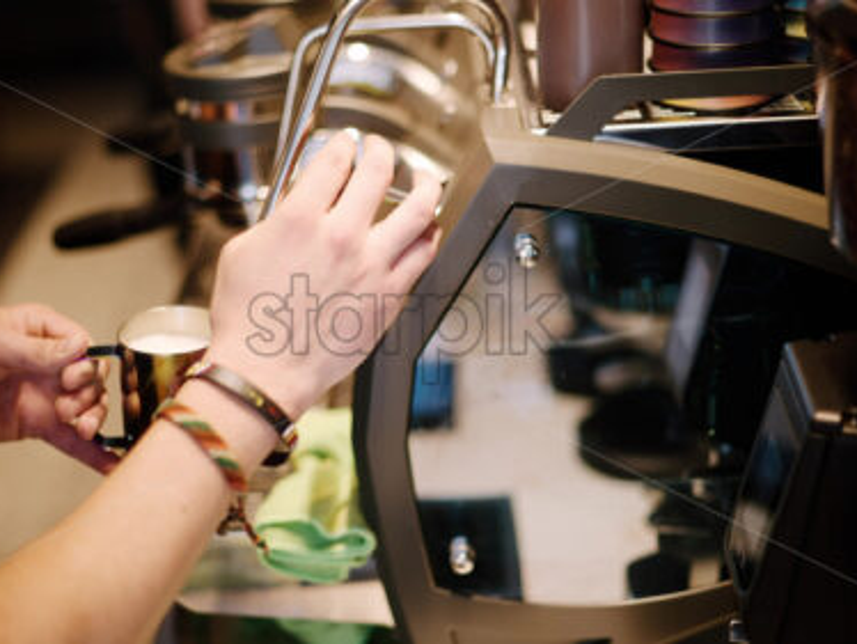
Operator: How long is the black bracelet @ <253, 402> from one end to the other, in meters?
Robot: roughly 0.066 m
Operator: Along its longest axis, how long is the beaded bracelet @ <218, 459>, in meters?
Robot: roughly 0.092 m
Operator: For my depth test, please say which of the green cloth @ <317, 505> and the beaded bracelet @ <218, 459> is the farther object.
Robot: the green cloth
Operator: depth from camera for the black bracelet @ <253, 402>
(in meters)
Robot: roughly 0.865 m
